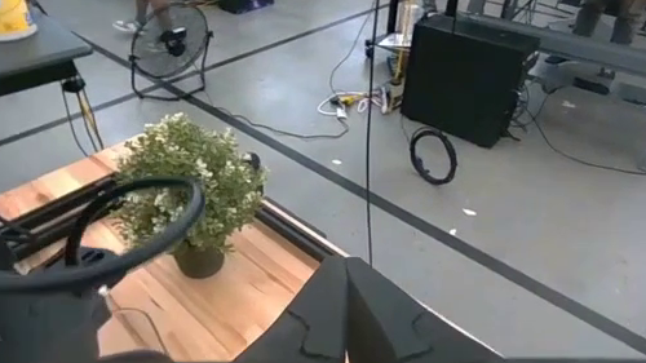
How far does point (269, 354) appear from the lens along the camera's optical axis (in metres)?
0.06

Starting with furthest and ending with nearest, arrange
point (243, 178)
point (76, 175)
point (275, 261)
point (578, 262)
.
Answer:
point (578, 262) → point (76, 175) → point (275, 261) → point (243, 178)

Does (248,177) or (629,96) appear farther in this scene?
(629,96)

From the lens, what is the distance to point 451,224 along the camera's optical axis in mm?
2004

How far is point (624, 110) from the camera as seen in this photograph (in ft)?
9.77

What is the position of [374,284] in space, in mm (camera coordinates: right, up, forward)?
(10, -21, 86)

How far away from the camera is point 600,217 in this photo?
2076 mm

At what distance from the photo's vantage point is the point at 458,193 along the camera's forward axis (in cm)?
219.6

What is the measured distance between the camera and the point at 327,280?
0.09m

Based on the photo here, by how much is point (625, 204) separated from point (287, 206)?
1716 millimetres

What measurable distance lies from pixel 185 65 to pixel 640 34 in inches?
114.54

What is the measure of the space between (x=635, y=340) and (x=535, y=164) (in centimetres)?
111.2

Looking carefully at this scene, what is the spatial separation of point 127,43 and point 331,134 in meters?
2.35

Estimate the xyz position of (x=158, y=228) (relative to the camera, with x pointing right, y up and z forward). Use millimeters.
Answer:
(-176, -49, 436)

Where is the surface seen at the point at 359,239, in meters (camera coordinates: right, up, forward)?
(0.166, -0.268, 1.924)

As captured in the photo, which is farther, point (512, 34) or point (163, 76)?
point (163, 76)

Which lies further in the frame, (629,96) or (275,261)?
(629,96)

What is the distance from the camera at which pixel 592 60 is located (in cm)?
239.5

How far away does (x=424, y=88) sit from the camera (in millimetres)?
2615

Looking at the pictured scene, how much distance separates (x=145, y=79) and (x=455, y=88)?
2289 mm

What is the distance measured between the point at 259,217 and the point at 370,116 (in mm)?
2185

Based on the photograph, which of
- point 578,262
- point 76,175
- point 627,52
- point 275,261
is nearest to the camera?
point 275,261

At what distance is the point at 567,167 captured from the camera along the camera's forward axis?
2405mm
